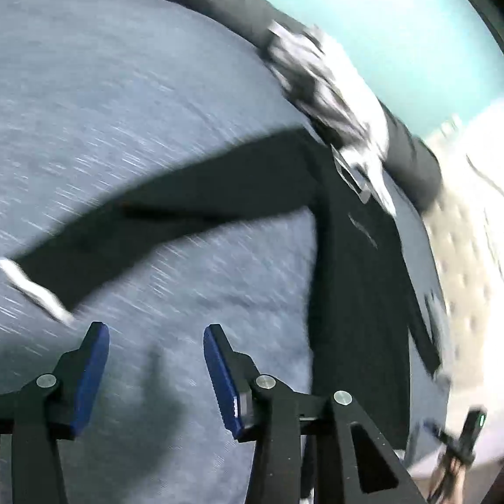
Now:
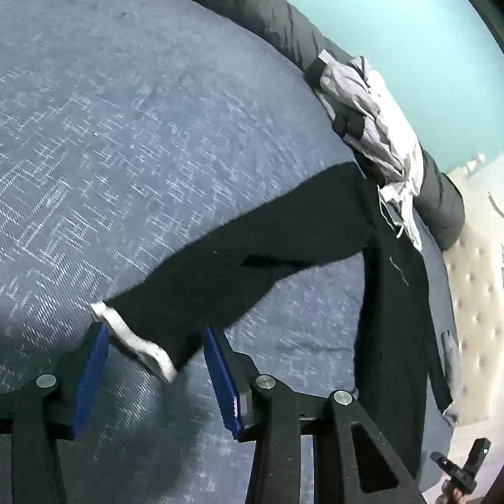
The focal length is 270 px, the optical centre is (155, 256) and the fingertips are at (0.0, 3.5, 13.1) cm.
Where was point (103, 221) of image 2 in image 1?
[17, 197]
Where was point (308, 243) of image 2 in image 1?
[231, 201]
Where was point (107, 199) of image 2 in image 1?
[21, 180]
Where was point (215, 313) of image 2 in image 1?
[116, 267]
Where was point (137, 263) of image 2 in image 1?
[44, 228]
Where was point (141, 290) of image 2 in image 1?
[46, 248]
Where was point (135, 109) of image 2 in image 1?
[57, 102]
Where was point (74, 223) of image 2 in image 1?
out of view
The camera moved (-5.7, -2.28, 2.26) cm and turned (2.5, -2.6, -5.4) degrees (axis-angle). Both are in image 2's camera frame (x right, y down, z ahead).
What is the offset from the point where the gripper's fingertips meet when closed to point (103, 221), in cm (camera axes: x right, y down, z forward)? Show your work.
Match in image 1: (17, 197)
Lens distortion: too large to triangulate
Estimated depth ≈ 15.8 cm
Right of the camera = (x − centre x) × depth ÷ focal length = (103 − 155) × 15.8 ÷ 270 = -3.0 cm
Down from the camera = (y − centre y) × depth ÷ focal length = (221 − 256) × 15.8 ÷ 270 = -2.0 cm
Offset = (right, down, depth) − fingertips = (-3.0, -2.0, 15.8) − (0.0, 3.5, 13.1) = (-3.0, -5.5, 2.7) cm
Between the fingers? no
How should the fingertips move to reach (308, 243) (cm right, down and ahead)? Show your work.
Match in image 1: (231, 201)
Lens distortion: too large to triangulate
Estimated depth ≈ 23.0 cm
Right of the camera ≈ 14.7 cm
Down from the camera ≈ -1.3 cm
Offset = (right, down, depth) − fingertips = (14.7, -1.3, 23.0) − (0.0, 3.5, 13.1) = (14.7, -4.8, 9.9) cm
Between the fingers? no
